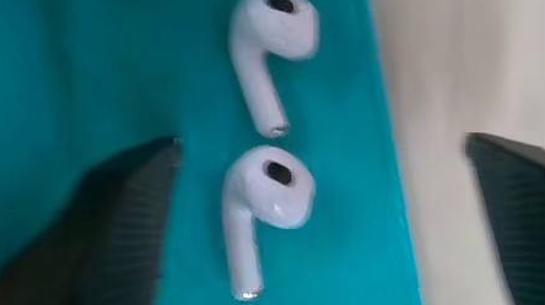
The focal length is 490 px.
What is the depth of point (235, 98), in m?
0.124
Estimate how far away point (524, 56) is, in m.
0.143
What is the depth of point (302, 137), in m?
0.125
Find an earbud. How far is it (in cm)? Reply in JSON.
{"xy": [268, 185], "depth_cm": 10.7}
